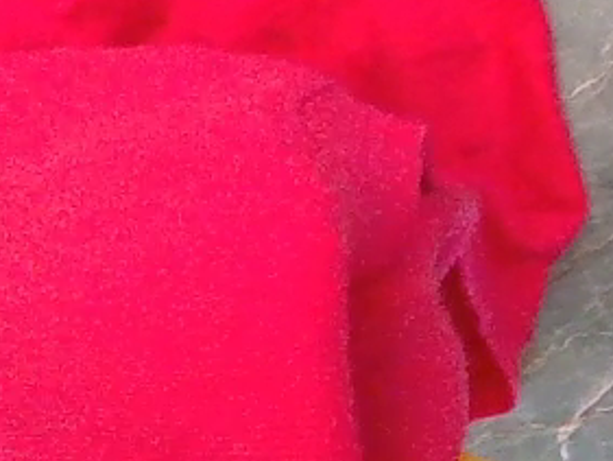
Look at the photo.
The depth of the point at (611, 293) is 10.8 inches.
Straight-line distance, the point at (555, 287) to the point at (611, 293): 0.7 inches.
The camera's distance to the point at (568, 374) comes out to 11.1 inches.
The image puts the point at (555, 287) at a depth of 11.1 inches.
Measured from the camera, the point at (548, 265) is 11.1 inches away.
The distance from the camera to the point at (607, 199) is 10.8 inches.
